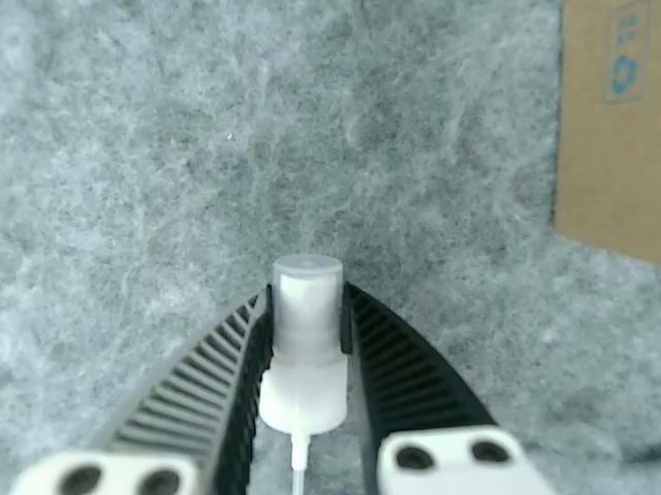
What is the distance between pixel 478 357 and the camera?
0.130 m

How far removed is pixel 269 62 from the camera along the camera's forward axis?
0.370 ft

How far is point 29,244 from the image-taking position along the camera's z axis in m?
0.119

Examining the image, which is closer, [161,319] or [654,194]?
[654,194]

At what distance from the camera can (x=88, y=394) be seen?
0.419 feet

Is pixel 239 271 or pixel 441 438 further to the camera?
pixel 239 271

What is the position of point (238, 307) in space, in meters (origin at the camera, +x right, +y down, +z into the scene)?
(-0.022, 0.014, 0.112)

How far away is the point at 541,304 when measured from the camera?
0.417 ft

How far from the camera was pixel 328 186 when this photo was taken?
119mm

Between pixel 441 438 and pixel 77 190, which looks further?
pixel 77 190

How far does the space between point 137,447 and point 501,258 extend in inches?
3.76

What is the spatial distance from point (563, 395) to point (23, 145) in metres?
0.158

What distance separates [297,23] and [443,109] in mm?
41

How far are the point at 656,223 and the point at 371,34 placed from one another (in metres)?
0.074

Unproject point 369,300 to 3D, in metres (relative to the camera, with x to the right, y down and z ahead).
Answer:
(0.010, 0.012, 0.115)

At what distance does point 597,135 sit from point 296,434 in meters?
0.099

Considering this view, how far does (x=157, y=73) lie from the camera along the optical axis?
0.369 ft

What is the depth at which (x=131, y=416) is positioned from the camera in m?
0.084

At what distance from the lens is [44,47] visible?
0.111m

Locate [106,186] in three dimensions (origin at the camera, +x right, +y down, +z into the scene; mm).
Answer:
(-56, -16, 117)
